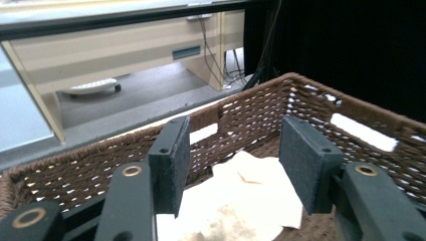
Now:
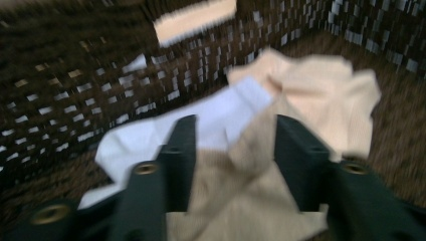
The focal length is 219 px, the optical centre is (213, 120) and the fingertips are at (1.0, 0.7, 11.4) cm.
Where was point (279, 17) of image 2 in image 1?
[247, 132]
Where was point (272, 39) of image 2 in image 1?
[244, 144]
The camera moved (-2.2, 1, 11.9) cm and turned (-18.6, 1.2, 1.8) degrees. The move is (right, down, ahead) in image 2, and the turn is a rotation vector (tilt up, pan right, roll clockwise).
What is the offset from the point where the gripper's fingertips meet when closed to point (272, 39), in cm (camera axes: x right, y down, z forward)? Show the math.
Same point in image 1: (244, 144)
Lens distortion: small
With the camera's turn undone = (244, 144) rotated by (18.6, -1.2, -1.8) degrees = (239, 71)
Shift in x = 239 - 272 = -33 px
Pixels from centre = 239 - 213 = 26 px
Depth = (focal length × move right - pixels from centre × move ahead) / shift = (219 × (-2.2) - 26 × 11.9) / (-33) = (-481.8 - 309.4) / (-33) = -791.2 / (-33) = 24.0 cm
Right of the camera = (x - centre x) × depth / focal length = (272 - 213) × 24.0 / 219 = 6.5 cm
Down from the camera = (y - centre y) × depth / focal length = (39 - 120) × 24.0 / 219 = -8.9 cm
From the fingertips = (right, down, depth) - fingertips = (6.5, -8.9, 24.0) - (1.0, 0.7, 11.4) = (5.5, -9.6, 12.6) cm
Between the fingers? no
